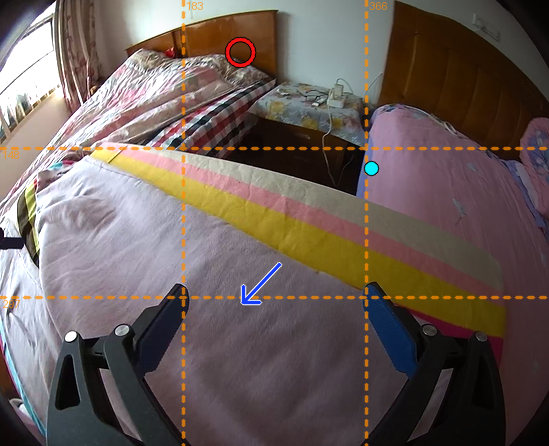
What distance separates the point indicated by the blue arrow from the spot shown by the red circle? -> ~56.1 inches
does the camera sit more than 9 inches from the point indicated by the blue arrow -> no
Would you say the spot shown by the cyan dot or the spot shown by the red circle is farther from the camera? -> the spot shown by the red circle
